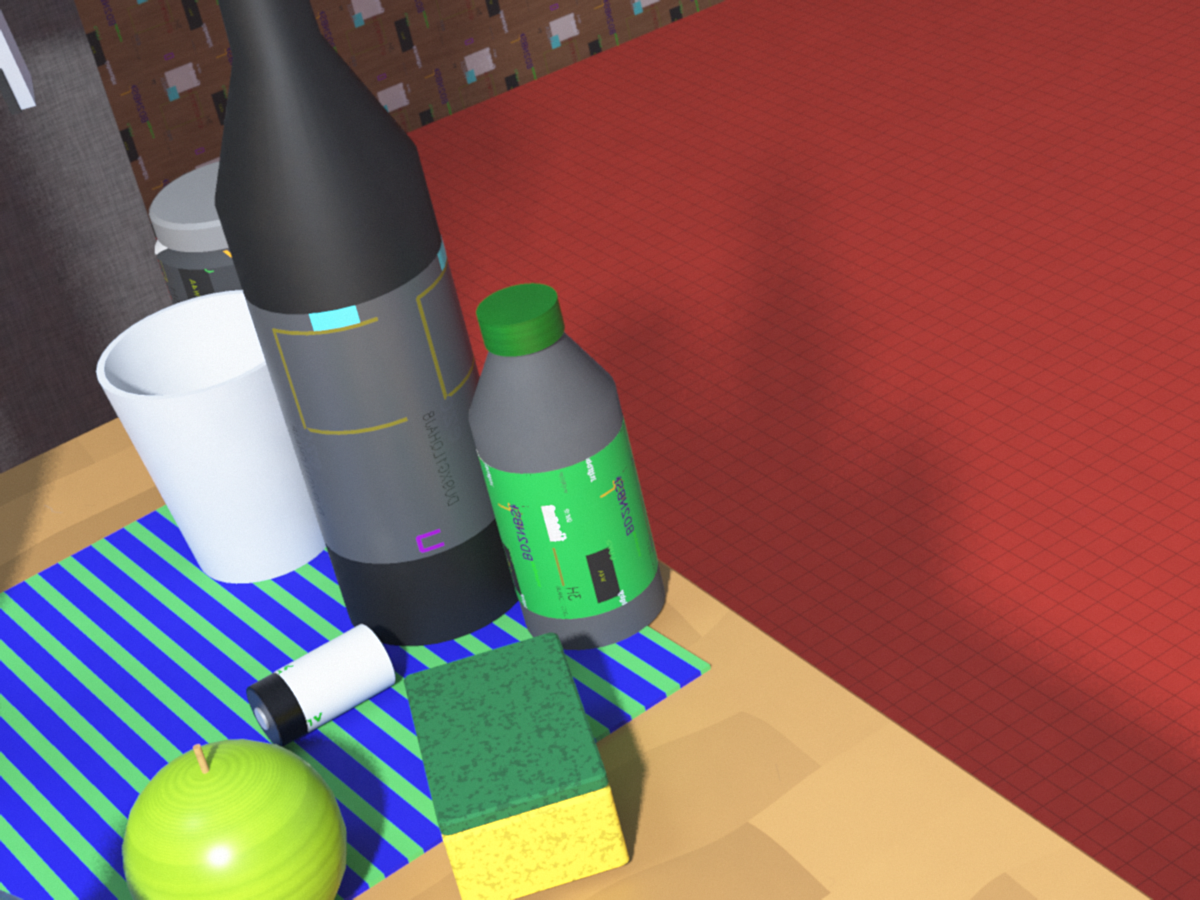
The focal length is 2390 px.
Prompt: Please tell me the depth of the cup at pixel (x=214, y=437) as seen from the camera. I need it in mm.
Response: 946

Prompt: The sponge at pixel (x=514, y=771) is how far from the camera? I need it in mm.
Response: 786

Prompt: Give me the depth of the bottle at pixel (x=561, y=476). I need it in mm.
Response: 864

Prompt: In this picture, how far from the camera is the battery at pixel (x=320, y=685)? I need it in mm.
Response: 885

Prompt: How far from the sponge at pixel (x=514, y=771) is the cup at pixel (x=214, y=437)? I need it in mm.
Response: 231

Prompt: I'd like the distance from the camera to pixel (x=120, y=305). I need it in mm.
Response: 1420

Prompt: Between pixel (x=291, y=590) and pixel (x=633, y=426), which is nearer the lens?
Response: pixel (x=291, y=590)

Prompt: how far the bottle at pixel (x=561, y=476) from the battery at pixel (x=320, y=685)
I need it in mm.
Response: 120

